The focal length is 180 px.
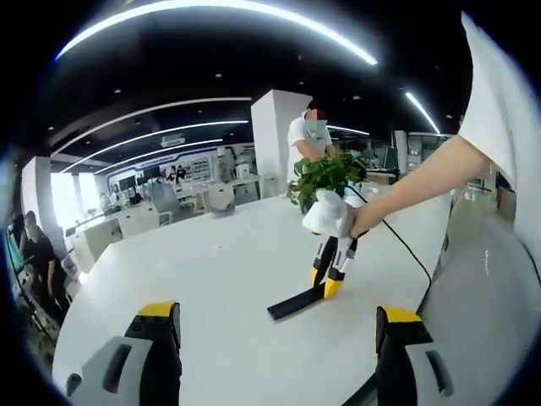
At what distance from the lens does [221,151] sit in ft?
14.659

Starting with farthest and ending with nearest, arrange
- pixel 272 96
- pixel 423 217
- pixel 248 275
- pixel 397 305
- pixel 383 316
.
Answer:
pixel 272 96
pixel 423 217
pixel 248 275
pixel 397 305
pixel 383 316

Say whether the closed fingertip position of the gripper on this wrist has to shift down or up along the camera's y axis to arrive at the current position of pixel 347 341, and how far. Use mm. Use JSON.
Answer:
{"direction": "down", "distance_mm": 150}

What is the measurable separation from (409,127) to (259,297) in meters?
5.987

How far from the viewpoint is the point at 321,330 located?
0.260 meters

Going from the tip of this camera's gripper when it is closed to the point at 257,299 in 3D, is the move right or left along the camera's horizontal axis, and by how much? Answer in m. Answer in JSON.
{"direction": "left", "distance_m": 0.047}

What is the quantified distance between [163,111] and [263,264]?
13.530 ft

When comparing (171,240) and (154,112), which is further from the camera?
(154,112)

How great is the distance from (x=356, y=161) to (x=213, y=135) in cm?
478.9

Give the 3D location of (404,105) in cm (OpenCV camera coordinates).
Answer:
(298.7, -273.0, 285.9)

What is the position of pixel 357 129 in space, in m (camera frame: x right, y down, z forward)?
(2.064, -2.391, 4.066)

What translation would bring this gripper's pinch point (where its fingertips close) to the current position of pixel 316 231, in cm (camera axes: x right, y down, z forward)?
(6.4, -2.9, 17.3)

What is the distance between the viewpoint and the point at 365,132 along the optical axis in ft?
13.517

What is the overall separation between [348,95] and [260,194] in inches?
113.77

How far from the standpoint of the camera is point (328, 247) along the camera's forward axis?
1.144ft

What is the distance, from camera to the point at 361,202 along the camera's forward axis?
718 mm

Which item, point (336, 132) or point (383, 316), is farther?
point (336, 132)

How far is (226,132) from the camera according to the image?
14.857 ft

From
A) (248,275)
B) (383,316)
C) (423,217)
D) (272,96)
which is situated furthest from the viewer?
(272,96)

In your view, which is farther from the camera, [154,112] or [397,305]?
[154,112]

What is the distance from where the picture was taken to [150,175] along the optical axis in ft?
13.035

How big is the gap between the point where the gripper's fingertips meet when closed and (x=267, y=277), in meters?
0.322

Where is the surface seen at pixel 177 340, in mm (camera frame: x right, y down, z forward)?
(-54, 64, 65)

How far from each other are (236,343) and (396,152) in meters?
2.021

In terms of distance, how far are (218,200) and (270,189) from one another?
1.010 m

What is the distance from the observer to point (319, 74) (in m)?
2.359

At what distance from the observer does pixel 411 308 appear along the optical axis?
0.247 meters
